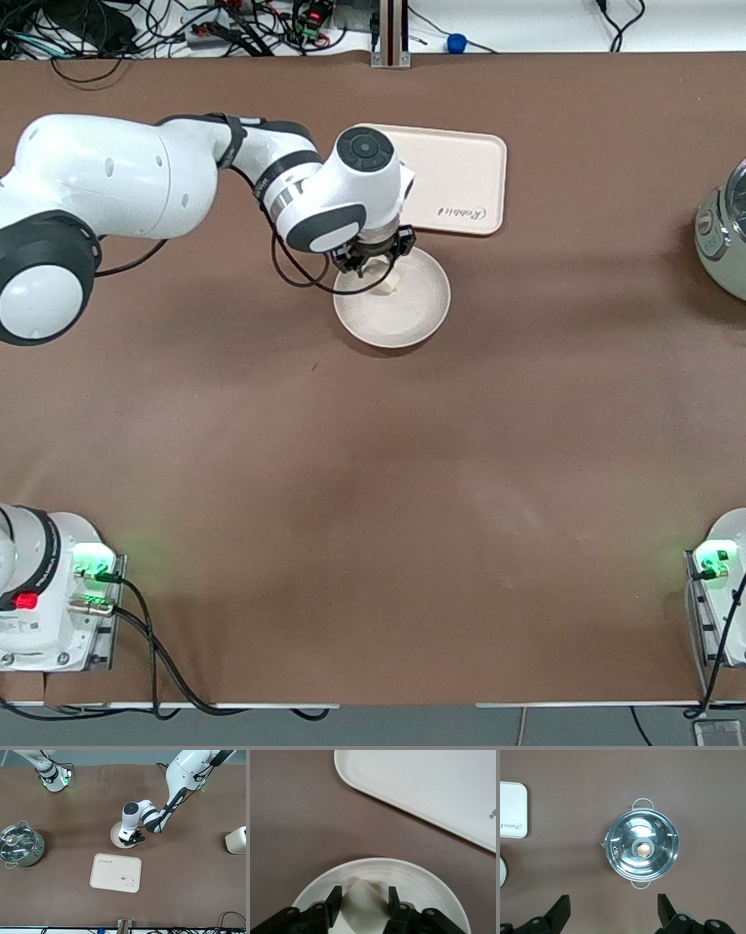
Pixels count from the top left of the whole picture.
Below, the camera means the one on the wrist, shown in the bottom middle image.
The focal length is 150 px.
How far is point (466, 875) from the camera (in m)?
0.175
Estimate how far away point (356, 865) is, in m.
0.158
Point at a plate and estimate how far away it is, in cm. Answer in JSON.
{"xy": [431, 880], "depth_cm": 16.0}
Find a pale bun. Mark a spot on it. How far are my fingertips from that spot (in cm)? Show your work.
Where the fingertips would meet: at (364, 899), depth ~ 16.4 cm
Pale bun: at (363, 904), depth ~ 13.5 cm
Forward = object depth - fingertip depth = 13.5 - 16.4 = -2.9 cm
Right of the fingertips ~ 0.0 cm
Down from the fingertips ~ -0.7 cm
Total distance = sqrt(forward**2 + right**2 + down**2) = sqrt((-2.9)**2 + 0.0**2 + (-0.7)**2) = 3.0 cm
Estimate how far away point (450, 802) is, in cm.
16.7
